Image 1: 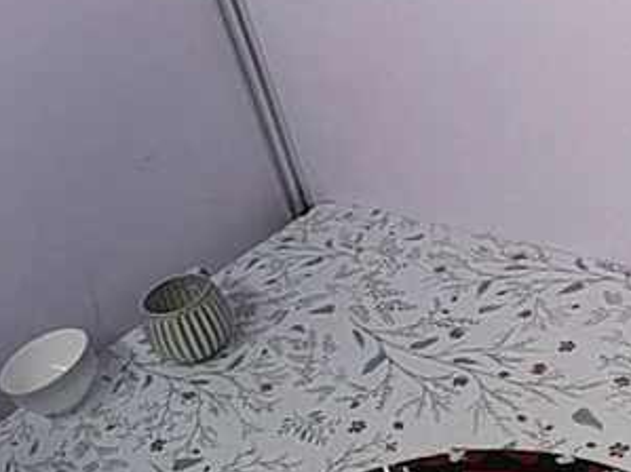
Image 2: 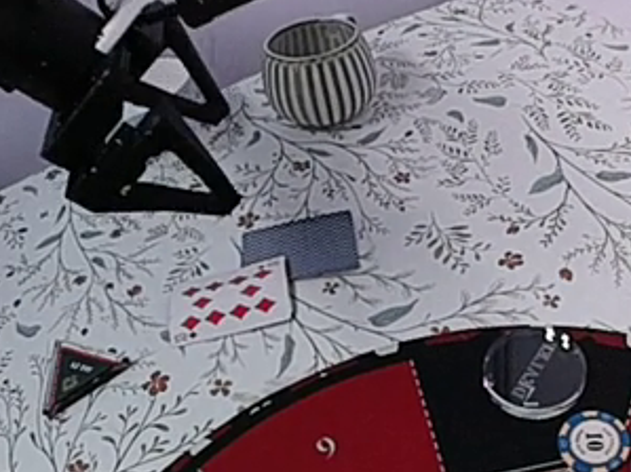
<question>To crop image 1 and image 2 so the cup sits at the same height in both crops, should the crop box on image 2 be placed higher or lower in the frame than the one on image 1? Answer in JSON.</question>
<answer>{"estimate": "higher"}</answer>
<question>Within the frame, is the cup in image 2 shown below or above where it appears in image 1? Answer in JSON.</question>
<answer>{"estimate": "above"}</answer>
